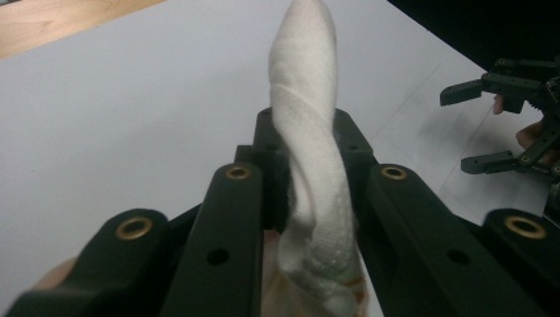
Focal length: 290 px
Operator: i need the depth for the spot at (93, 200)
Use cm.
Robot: 22.6 centimetres
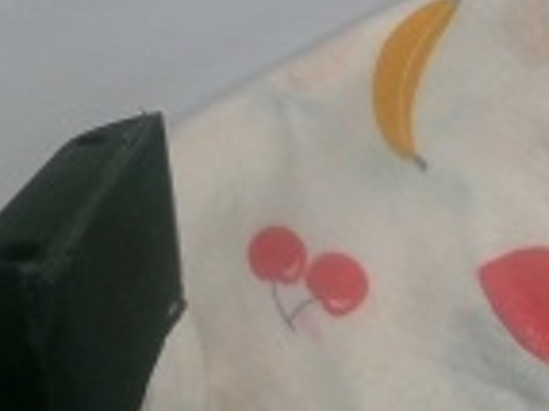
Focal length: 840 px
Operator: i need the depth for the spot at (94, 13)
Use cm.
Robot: 23.6 centimetres
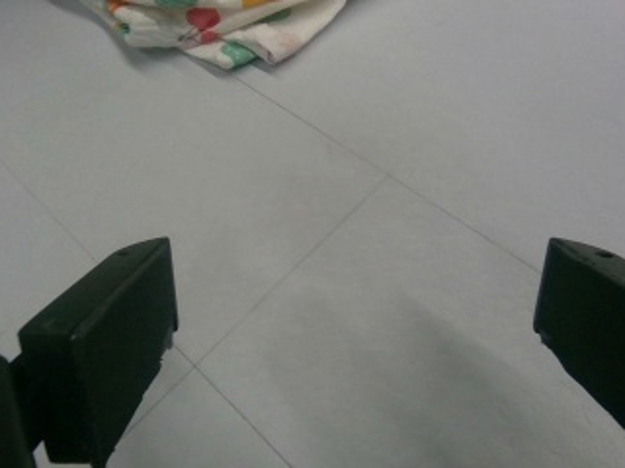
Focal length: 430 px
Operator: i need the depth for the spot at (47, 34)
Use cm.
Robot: 20.5 centimetres
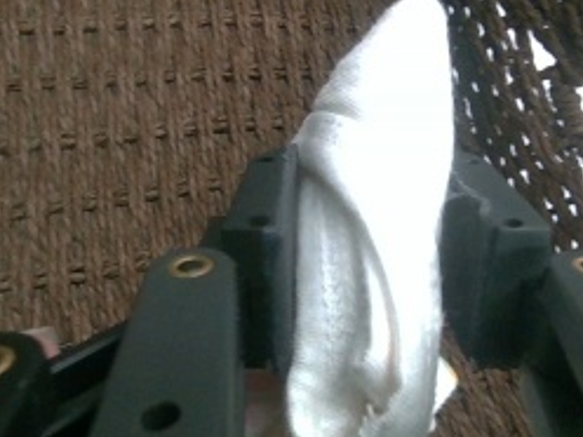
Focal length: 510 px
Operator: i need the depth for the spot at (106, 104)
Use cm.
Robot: 20.3 centimetres
